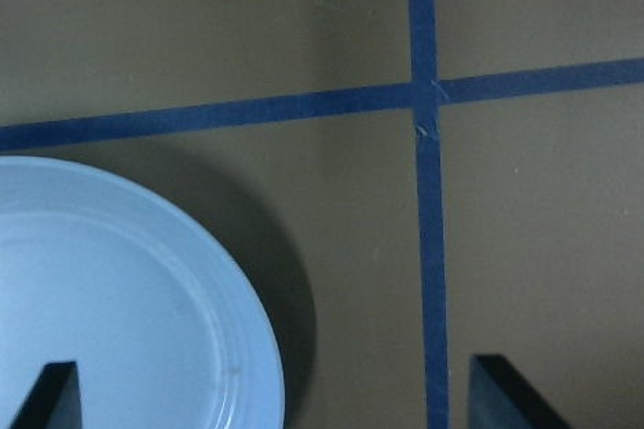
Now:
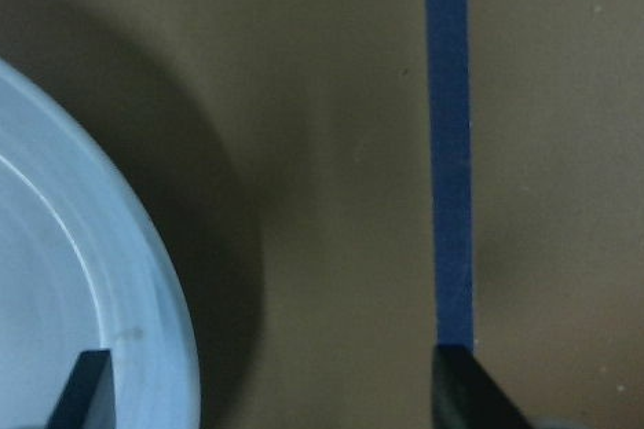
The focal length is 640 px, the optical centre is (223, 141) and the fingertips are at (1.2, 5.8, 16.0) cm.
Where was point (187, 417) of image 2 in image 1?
[274, 424]
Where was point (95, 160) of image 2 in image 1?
[221, 258]
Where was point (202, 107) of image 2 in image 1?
[283, 226]
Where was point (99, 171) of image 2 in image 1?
[223, 265]
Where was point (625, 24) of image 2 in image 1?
[533, 179]
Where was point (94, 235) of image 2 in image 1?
[215, 308]
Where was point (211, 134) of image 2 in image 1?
[288, 242]
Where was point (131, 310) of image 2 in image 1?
[235, 355]
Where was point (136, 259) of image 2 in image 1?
[241, 322]
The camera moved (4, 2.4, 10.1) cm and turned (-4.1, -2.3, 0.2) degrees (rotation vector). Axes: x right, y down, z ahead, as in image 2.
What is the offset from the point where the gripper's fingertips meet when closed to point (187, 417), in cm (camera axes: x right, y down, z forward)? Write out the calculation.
Same point in image 1: (274, 424)
Lens distortion: small
Without the rotation = (274, 424) rotated by (4.1, 2.3, -0.2) degrees = (299, 372)
Disparity in x = 299 - 187 = 112 px
Pixels from centre = 299 - 223 = 76 px
Depth = (focal length · move right - pixels from centre · move ahead) / disparity = (640 · 4 - 76 · 10.1) / 112 = (2560 - 767.6) / 112 = 1792.4 / 112 = 16.0 cm
Right of the camera = (x - centre x) · depth / focal length = (187 - 223) · 16.0 / 640 = -0.9 cm
Down from the camera = (y - centre y) · depth / focal length = (417 - 141) · 16.0 / 640 = 6.9 cm
Offset = (right, down, depth) - fingertips = (-0.9, 6.9, 16.0) - (1.2, 5.8, 16.0) = (-2.1, 1.1, 0.0) cm
Is that point where the fingertips would close? maybe
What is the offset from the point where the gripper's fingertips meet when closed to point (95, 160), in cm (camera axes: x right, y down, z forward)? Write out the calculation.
Same point in image 1: (221, 258)
Lens distortion: small
Without the rotation = (221, 258) rotated by (4.1, 2.3, -0.2) degrees = (247, 211)
Disparity in x = 247 - 95 = 152 px
Pixels from centre = 247 - 223 = 24 px
Depth = (focal length · move right - pixels from centre · move ahead) / disparity = (640 · 4 - 24 · 10.1) / 152 = (2560 - 242.4) / 152 = 2317.6 / 152 = 15.2 cm
Right of the camera = (x - centre x) · depth / focal length = (95 - 223) · 15.2 / 640 = -3.0 cm
Down from the camera = (y - centre y) · depth / focal length = (160 - 141) · 15.2 / 640 = 0.5 cm
Offset = (right, down, depth) - fingertips = (-3.0, 0.5, 15.2) - (1.2, 5.8, 16.0) = (-4.2, -5.3, -0.8) cm
Is that point where the fingertips would close? no
